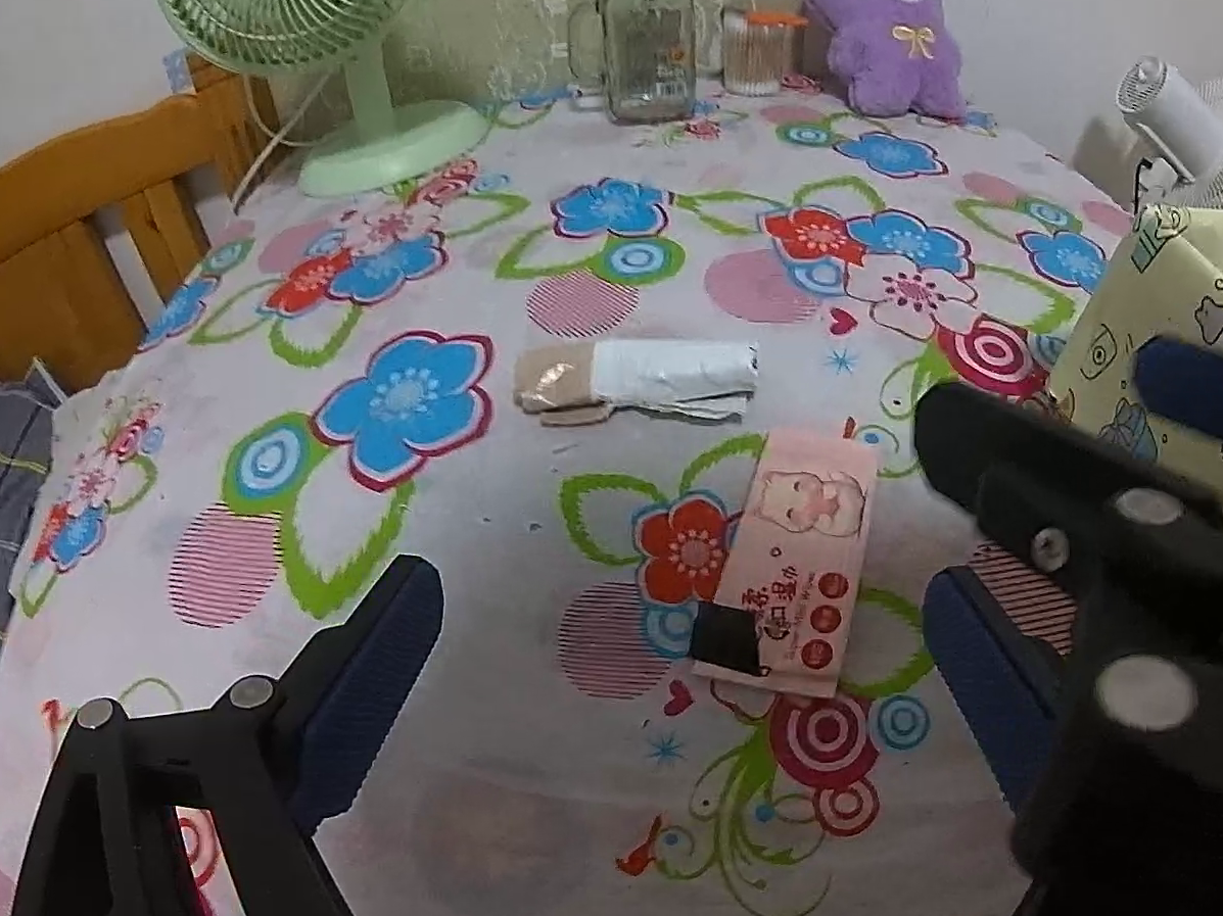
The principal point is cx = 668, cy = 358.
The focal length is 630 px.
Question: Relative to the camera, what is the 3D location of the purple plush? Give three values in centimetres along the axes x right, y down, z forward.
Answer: (18.4, -32.3, 46.6)

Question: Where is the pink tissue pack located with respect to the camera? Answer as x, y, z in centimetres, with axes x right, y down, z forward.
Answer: (3.2, 5.4, 17.5)

